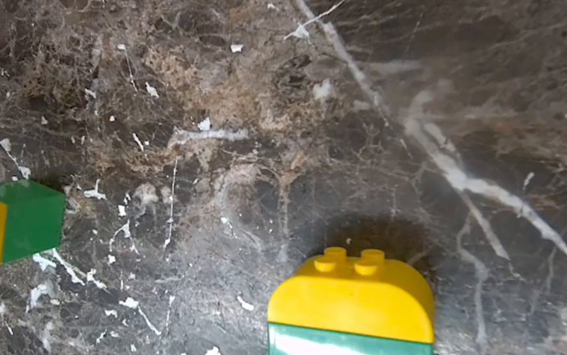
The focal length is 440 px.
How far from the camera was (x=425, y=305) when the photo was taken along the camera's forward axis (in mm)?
164

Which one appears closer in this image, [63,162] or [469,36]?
[469,36]

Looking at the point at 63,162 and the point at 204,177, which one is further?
the point at 63,162

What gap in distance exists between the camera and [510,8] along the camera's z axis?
17.0cm

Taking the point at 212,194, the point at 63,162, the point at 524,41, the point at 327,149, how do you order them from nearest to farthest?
the point at 524,41
the point at 327,149
the point at 212,194
the point at 63,162

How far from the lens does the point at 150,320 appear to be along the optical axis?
24.0 centimetres

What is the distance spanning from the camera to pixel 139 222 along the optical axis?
0.775 ft

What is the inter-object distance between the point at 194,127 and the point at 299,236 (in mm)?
73

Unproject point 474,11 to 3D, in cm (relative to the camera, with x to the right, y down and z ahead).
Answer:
(7.3, -5.9, 17.4)

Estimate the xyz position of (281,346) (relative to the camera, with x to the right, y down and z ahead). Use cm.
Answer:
(-0.1, 6.4, 17.9)

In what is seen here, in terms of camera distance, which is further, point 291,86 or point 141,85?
point 141,85

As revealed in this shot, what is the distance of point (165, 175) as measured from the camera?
228mm

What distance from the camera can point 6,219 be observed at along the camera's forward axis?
0.718 feet

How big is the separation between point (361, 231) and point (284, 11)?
0.098 metres

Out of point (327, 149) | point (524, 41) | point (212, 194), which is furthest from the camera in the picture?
point (212, 194)

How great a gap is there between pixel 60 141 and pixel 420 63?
20.1 centimetres

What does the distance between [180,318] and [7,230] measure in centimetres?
10.1

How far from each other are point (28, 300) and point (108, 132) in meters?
0.123

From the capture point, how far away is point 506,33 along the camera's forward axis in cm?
17.1

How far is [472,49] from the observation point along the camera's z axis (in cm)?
17.5

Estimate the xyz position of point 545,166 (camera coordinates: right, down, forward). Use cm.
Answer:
(9.7, -0.4, 17.1)

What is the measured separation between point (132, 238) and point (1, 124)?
0.382 feet

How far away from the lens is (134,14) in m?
0.225
